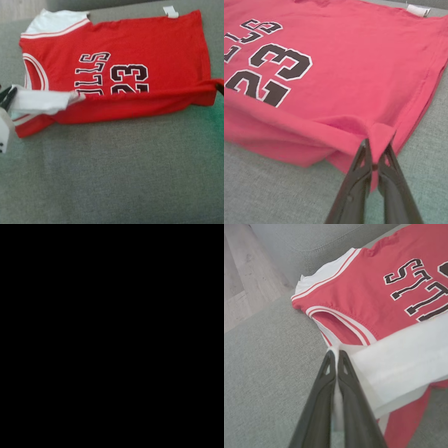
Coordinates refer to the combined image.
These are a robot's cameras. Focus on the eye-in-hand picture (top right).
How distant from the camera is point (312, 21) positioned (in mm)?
272

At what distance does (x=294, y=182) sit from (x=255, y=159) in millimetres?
47

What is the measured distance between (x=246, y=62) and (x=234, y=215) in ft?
0.56

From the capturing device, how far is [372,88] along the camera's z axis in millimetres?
187

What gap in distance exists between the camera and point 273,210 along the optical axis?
160 millimetres

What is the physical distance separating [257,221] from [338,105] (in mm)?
124

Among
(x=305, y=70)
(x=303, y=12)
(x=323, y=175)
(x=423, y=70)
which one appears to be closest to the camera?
(x=323, y=175)

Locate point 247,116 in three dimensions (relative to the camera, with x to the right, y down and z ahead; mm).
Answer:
(-83, 5, 194)

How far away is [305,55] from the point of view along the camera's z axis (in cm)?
23.4

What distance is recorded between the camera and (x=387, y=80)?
188mm

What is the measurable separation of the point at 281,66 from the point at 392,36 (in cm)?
14.0

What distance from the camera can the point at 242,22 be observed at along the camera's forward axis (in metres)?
0.30

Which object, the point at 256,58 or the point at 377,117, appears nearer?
the point at 377,117

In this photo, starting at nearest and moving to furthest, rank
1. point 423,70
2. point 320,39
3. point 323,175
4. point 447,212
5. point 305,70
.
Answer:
1. point 447,212
2. point 323,175
3. point 423,70
4. point 305,70
5. point 320,39

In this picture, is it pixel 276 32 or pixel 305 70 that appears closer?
pixel 305 70

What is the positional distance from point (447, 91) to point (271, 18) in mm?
264

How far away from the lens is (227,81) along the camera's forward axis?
23.7 centimetres

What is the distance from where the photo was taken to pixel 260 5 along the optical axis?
1.064 feet

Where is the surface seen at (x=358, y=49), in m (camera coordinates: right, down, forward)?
(0.028, -0.076, 0.225)

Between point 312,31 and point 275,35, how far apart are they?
5.0 centimetres

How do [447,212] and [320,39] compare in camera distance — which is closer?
[447,212]

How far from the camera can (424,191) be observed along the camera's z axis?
134mm

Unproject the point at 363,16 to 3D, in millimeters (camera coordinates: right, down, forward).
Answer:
(39, -133, 260)
